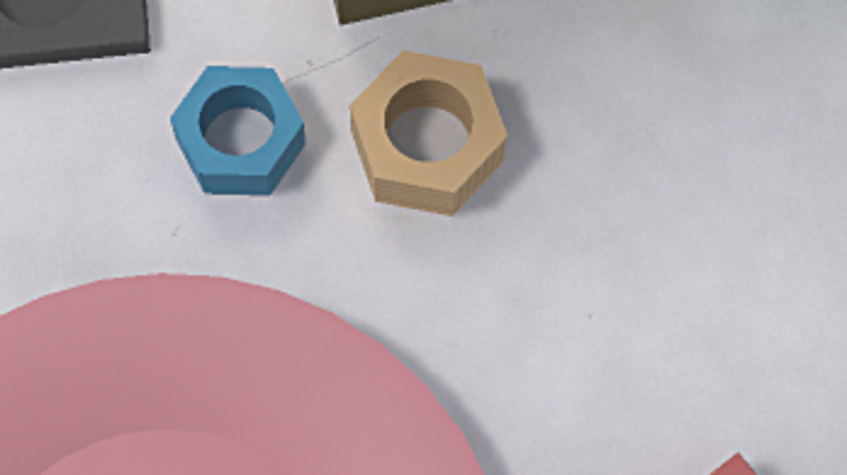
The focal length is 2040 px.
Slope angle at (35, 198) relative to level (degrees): 0
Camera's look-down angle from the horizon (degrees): 72
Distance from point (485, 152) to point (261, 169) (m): 0.06
